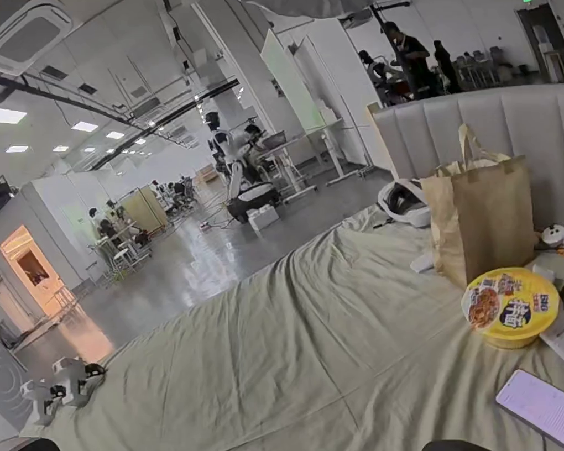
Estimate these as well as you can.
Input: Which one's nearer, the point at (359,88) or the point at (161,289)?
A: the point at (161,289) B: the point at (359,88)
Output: B
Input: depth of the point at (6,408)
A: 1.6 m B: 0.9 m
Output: A
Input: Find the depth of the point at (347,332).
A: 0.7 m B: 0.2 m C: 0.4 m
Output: A
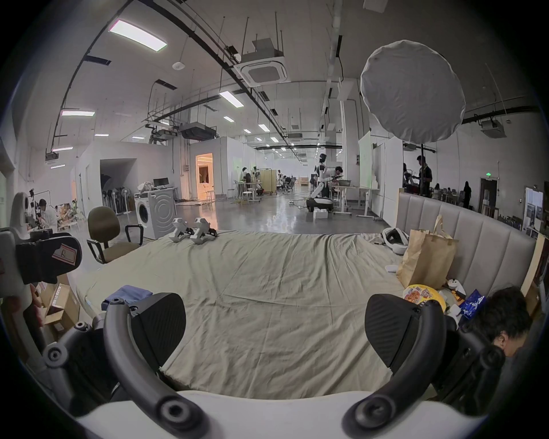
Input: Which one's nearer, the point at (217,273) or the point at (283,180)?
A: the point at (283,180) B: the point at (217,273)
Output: B
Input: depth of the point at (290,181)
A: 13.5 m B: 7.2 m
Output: B
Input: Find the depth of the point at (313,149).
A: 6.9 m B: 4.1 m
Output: A
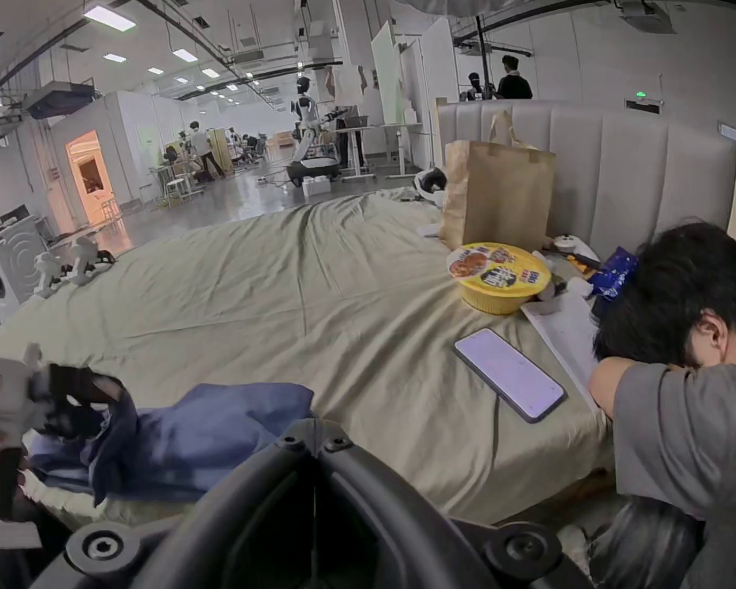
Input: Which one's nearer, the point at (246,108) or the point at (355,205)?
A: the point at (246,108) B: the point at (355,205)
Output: B
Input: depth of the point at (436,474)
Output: 0.3 m.
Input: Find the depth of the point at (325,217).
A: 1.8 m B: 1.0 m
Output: B
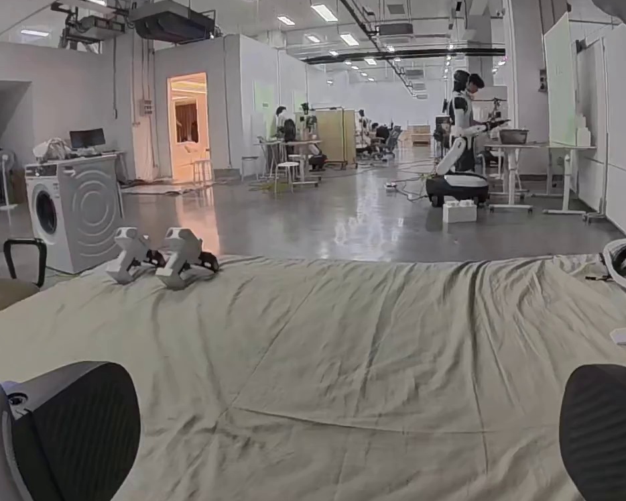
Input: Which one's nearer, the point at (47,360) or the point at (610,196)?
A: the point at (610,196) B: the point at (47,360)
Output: B
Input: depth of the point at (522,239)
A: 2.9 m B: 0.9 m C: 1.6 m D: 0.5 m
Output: A
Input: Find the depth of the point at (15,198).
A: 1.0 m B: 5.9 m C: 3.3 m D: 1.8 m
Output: B
